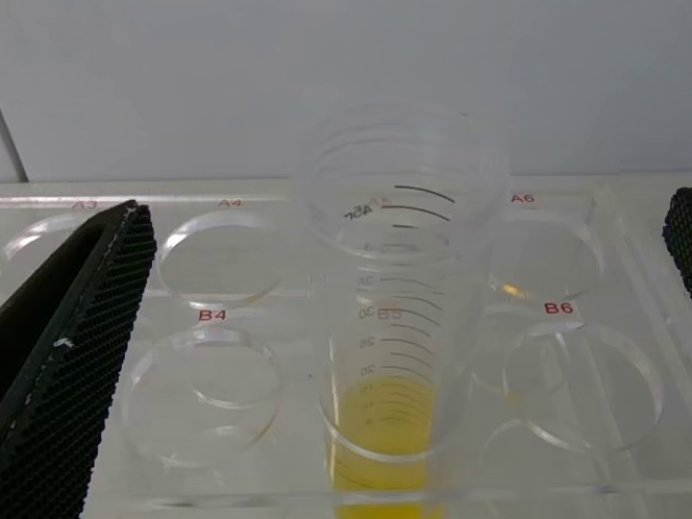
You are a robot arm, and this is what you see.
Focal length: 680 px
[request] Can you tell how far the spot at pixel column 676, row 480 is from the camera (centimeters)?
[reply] about 19 cm
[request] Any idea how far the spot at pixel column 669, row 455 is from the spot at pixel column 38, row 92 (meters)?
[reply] about 0.25 m
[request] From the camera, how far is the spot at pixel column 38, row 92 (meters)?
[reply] about 0.26 m
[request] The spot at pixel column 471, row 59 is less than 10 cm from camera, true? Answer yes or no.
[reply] no
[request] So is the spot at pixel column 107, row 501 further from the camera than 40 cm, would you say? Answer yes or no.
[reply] no
